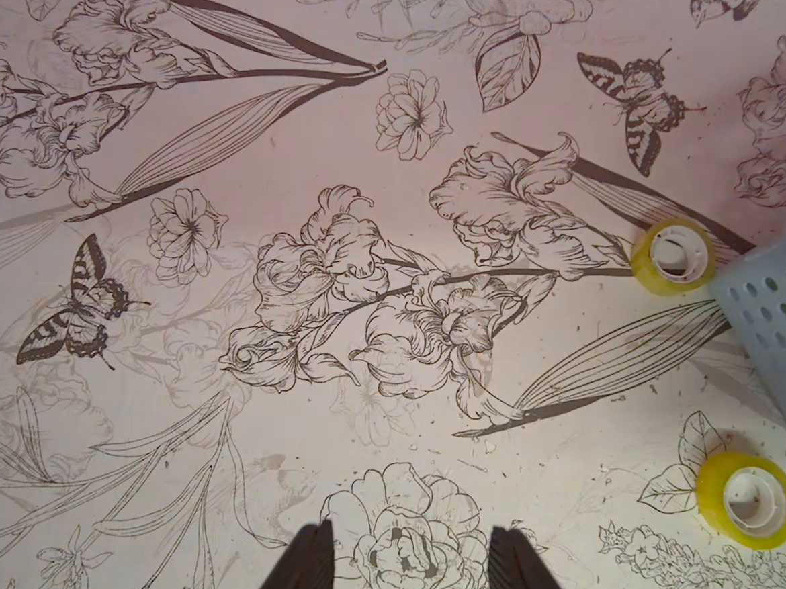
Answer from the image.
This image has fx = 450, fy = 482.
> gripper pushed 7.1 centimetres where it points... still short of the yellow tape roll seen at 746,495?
yes
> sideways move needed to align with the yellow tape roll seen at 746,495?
8.1 inches right
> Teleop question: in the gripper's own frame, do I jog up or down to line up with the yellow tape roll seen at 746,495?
down
